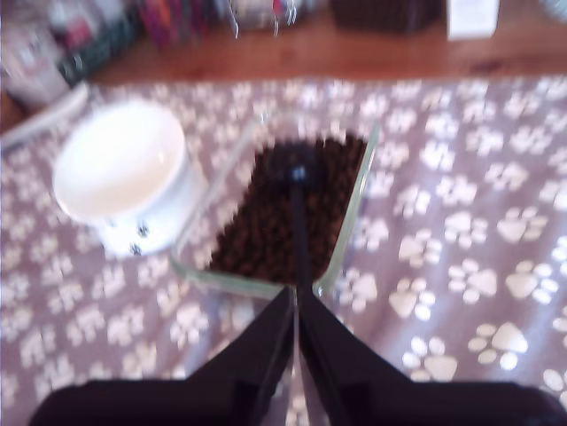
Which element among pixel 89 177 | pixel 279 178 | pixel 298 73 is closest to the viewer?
pixel 279 178

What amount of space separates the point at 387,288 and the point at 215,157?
0.256 m

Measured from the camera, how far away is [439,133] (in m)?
0.392

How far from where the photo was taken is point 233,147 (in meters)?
0.459

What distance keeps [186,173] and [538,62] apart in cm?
39.2

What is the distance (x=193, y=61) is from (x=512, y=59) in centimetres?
46.3

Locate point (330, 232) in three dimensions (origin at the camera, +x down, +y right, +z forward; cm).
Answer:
(1.3, 2.9, 28.4)

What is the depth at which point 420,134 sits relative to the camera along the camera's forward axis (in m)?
0.399

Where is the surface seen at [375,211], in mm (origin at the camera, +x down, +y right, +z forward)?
(-3, 74, 345)

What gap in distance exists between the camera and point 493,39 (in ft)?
1.600

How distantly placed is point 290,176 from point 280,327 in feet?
0.706

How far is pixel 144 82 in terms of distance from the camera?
645 mm

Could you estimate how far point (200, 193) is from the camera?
0.398 m

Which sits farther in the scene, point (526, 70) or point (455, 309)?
point (526, 70)

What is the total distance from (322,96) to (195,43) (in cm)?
34.1

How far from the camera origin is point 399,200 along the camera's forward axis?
347 mm

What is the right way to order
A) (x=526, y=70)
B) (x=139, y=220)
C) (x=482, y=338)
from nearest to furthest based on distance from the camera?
(x=482, y=338)
(x=139, y=220)
(x=526, y=70)

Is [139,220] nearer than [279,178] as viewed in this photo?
No

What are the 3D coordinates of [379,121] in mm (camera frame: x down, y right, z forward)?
(-101, 96, 431)

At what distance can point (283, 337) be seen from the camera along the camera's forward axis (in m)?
0.101

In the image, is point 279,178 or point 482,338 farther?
point 279,178

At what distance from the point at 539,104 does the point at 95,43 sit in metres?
0.700

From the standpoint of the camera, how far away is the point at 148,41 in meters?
0.771
